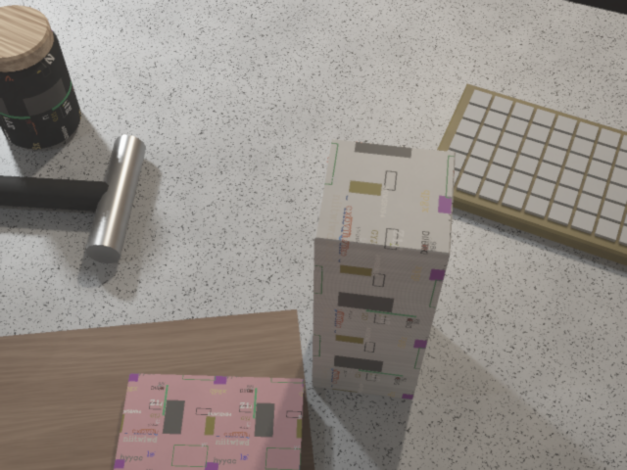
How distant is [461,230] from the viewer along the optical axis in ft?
2.253

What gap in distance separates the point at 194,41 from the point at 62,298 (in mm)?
294

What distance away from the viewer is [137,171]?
0.697m

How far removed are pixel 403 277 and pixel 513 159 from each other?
0.278 meters

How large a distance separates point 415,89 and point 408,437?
1.092 feet

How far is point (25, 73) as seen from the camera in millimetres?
658

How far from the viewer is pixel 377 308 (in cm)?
50.3

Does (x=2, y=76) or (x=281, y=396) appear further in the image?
(x=2, y=76)

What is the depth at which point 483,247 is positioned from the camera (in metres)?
0.678

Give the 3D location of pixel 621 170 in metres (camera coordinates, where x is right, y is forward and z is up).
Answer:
(0.255, 0.701, 0.053)

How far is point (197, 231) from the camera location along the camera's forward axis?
0.684m

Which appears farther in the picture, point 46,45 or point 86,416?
point 46,45

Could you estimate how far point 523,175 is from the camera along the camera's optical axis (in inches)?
27.46

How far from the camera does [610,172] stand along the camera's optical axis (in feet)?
2.309

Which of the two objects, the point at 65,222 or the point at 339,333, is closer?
the point at 339,333

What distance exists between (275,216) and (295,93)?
13.9 centimetres

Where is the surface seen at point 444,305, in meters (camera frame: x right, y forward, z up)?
(0.100, 0.647, -0.054)

